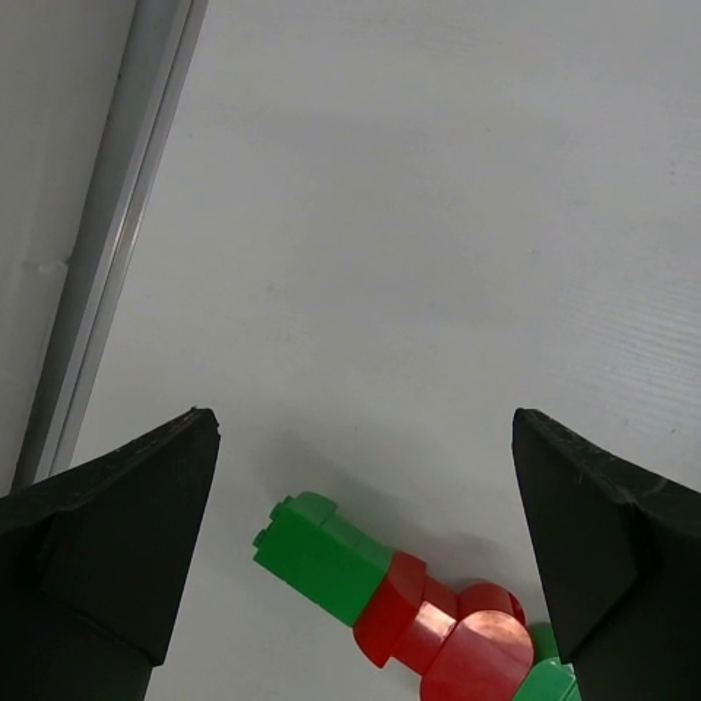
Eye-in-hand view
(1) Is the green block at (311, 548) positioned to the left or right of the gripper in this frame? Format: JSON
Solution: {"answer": "left"}
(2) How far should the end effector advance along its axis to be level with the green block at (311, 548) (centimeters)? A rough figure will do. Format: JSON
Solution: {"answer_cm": 2}
